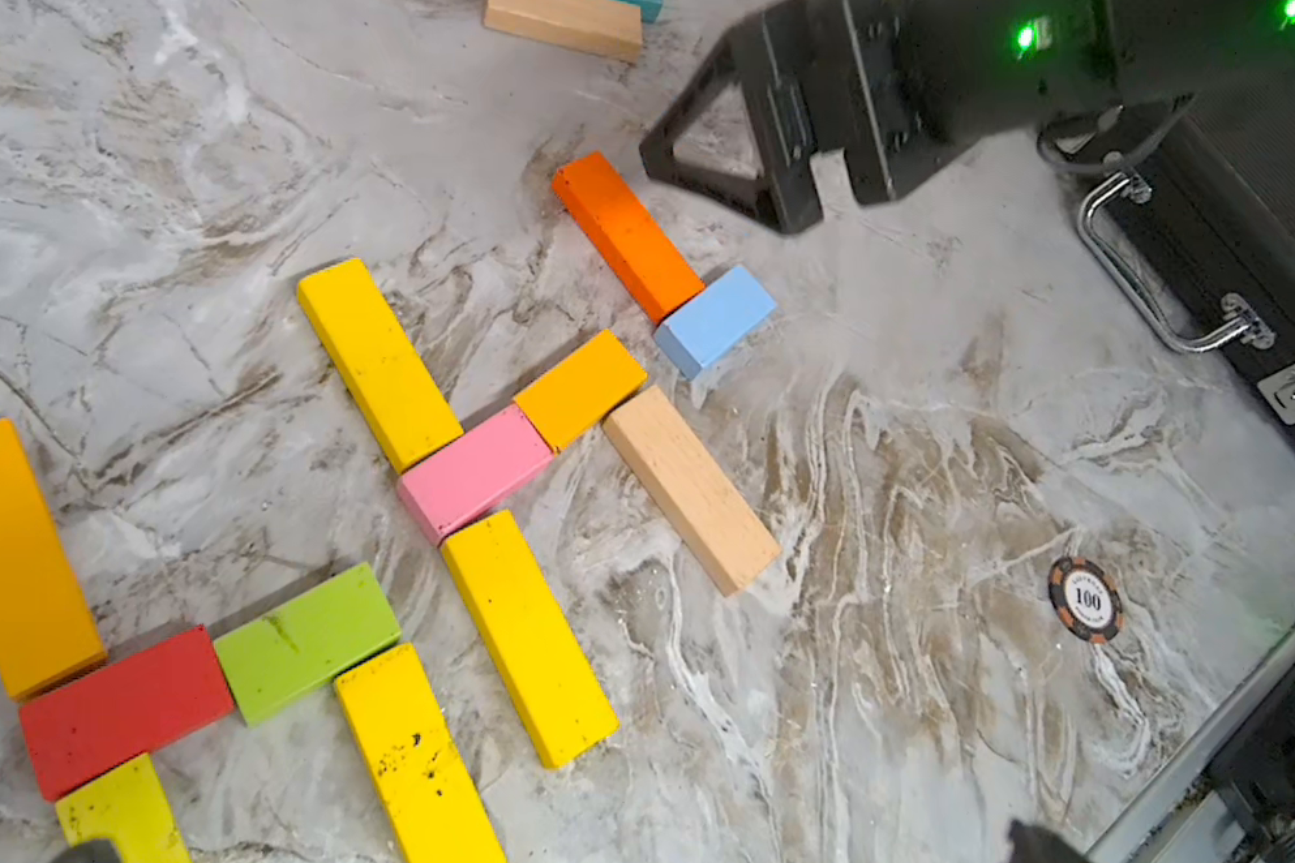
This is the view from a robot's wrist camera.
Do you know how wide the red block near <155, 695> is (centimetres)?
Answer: 3.0 centimeters
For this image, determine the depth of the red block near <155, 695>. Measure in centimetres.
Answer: 29.2 centimeters
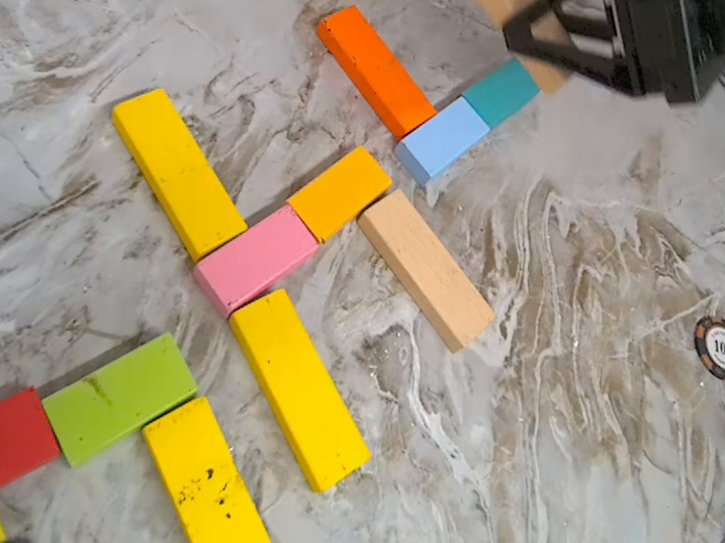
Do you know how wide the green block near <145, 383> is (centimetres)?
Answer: 3.1 centimeters
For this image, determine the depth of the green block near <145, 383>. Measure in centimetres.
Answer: 31.0 centimeters
